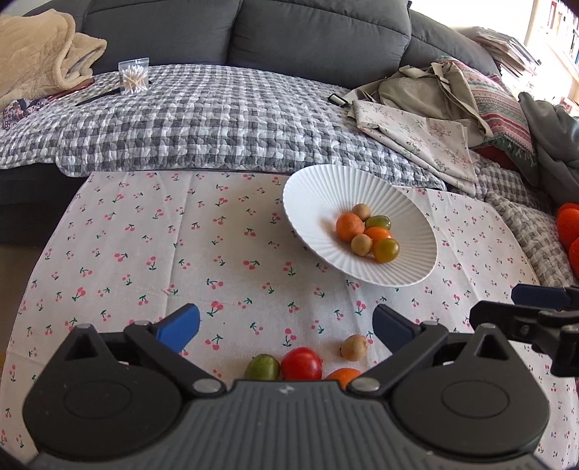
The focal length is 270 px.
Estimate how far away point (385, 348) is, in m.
0.256
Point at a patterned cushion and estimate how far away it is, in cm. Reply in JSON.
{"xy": [499, 108], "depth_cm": 52.5}
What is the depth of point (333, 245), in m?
0.317
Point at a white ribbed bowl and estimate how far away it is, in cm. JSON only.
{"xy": [318, 193], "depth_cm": 36.8}
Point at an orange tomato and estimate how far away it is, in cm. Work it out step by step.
Pixel: (348, 224)
Opposite edges: (337, 234), (359, 218)
Size in the image = √((359 − 337)² + (234 − 218)²) = 27 px
Actual size ≈ 3.5 cm
Depth = focal length × actual size / size in the image = 270 × 3.5 / 27 = 35.0 cm
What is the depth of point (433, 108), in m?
0.615
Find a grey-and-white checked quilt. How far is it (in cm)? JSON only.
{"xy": [199, 116], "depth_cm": 40.2}
